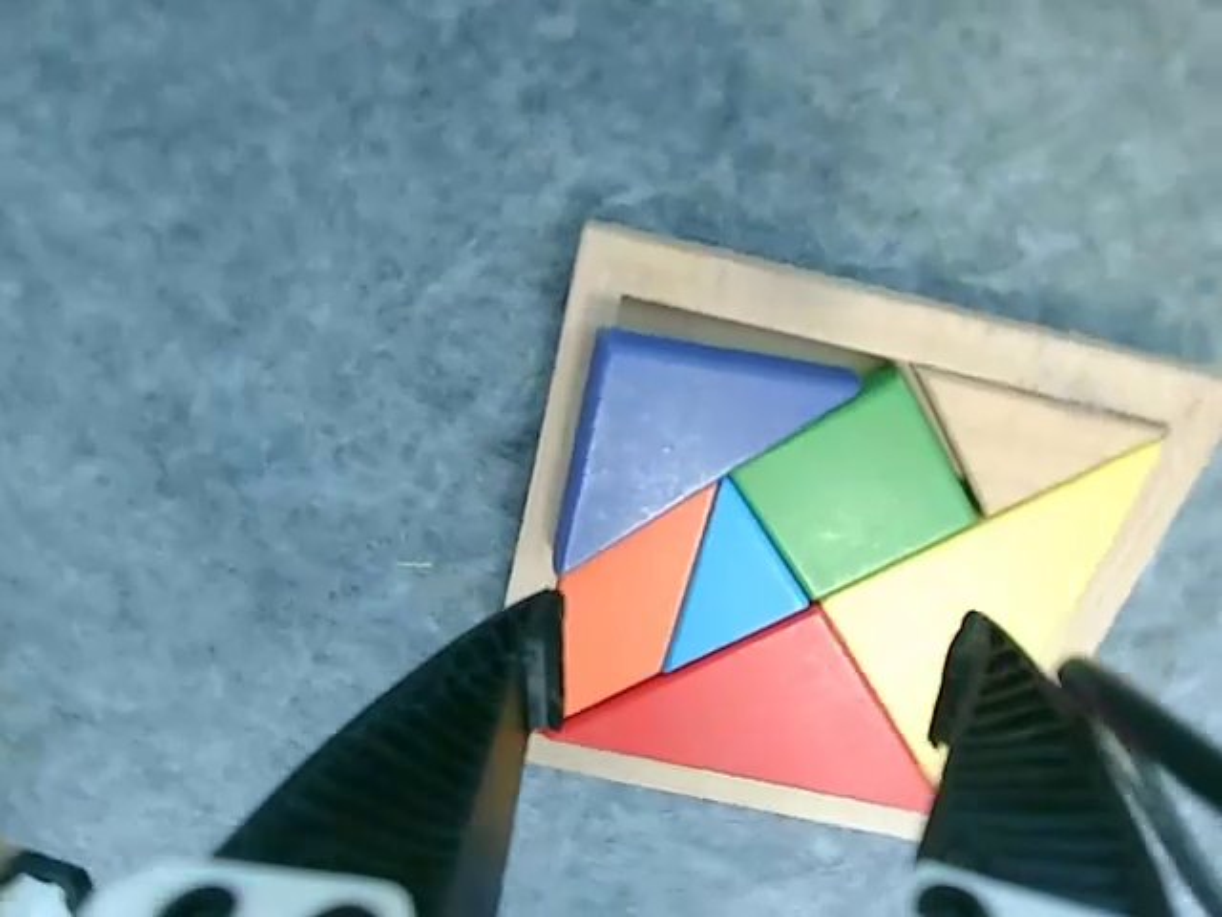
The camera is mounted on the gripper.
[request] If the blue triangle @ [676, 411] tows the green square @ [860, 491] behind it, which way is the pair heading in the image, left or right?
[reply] Left
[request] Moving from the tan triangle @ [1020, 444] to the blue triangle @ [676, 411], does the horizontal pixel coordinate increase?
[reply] No
